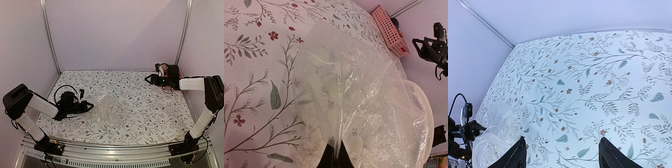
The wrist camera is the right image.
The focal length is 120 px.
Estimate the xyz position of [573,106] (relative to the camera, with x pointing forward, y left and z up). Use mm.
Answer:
(286, -31, -56)

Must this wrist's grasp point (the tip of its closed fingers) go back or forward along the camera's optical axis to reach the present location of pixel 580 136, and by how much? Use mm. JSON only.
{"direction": "forward", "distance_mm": 145}

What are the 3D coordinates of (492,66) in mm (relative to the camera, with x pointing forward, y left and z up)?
(740, 480, 115)

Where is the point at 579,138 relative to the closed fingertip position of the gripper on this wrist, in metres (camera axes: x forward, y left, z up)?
(0.143, -0.038, -0.066)

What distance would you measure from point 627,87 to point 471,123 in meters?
0.507

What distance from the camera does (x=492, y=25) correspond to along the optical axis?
2.154ft

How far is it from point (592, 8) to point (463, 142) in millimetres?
643

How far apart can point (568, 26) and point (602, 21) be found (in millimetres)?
151

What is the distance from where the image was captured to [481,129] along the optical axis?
33.8cm

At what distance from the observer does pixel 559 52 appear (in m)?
0.430

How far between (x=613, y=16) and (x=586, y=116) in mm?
308

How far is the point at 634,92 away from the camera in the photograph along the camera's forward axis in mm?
215

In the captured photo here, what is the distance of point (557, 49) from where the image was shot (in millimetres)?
447

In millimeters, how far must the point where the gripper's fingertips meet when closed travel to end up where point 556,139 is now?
189

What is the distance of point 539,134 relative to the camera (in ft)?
0.980

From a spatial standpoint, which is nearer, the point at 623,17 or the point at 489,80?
the point at 623,17

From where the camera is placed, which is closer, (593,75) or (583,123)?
(583,123)

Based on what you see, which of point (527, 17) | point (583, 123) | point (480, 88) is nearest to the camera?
point (583, 123)

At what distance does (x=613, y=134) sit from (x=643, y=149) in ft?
0.218

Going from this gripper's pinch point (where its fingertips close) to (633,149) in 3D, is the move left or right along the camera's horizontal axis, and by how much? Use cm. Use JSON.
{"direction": "right", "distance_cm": 13.1}

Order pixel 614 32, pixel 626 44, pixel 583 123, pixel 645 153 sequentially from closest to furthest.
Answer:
pixel 645 153
pixel 583 123
pixel 626 44
pixel 614 32

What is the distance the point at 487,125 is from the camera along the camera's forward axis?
0.487m

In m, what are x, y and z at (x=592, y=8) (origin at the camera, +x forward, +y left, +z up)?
(0.319, -0.100, 0.238)

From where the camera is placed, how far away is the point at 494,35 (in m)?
0.713

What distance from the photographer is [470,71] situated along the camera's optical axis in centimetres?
62.6

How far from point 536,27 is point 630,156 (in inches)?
23.69

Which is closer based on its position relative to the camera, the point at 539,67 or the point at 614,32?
the point at 614,32
